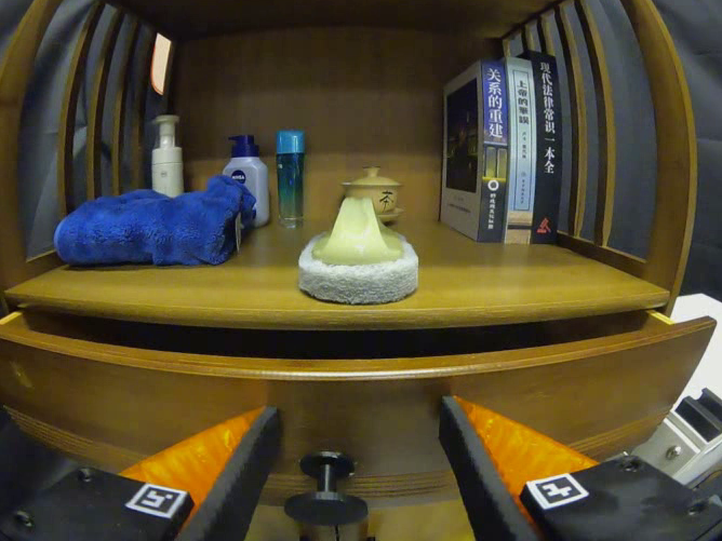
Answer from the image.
- i need the depth for the countertop at (519, 282)
No need to be exact.
- 26 centimeters
- Find which of the small lidded cup at (373, 190) and the blue towel at (151, 229) lies farther from the camera.
- the small lidded cup
- Where along the depth axis is the spot at (290, 123), counting from the camera? No need to be exact.
- 51 centimeters
